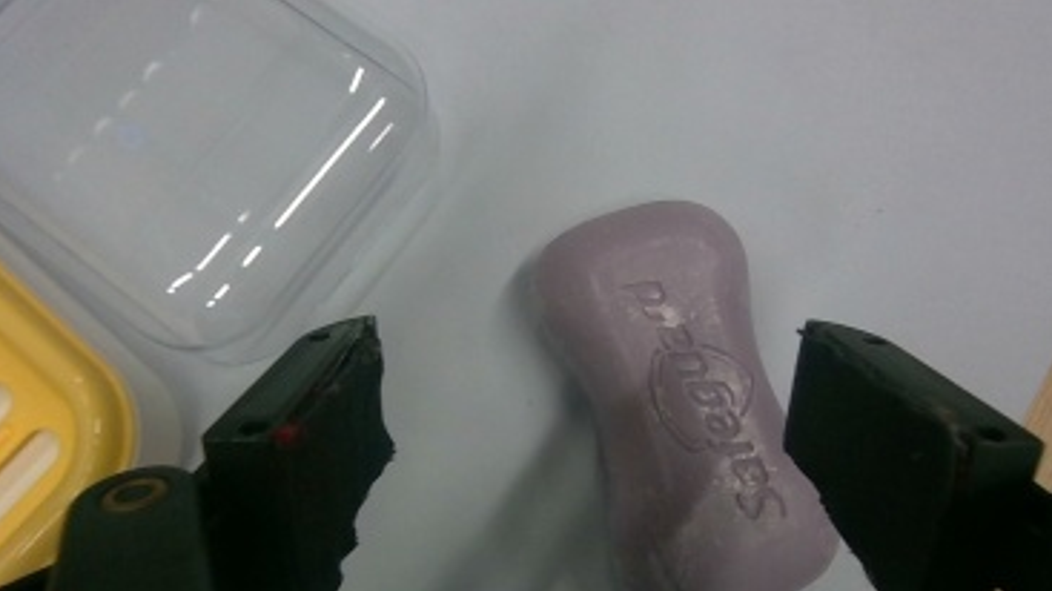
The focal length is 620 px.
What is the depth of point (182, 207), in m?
0.17
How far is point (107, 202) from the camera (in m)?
0.17
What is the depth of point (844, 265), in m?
0.17
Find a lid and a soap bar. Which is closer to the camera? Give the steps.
Lid: at (182, 136), depth ≈ 17.3 cm
Soap bar: at (726, 537), depth ≈ 12.5 cm
Depths: 12.5 < 17.3
Closer: soap bar
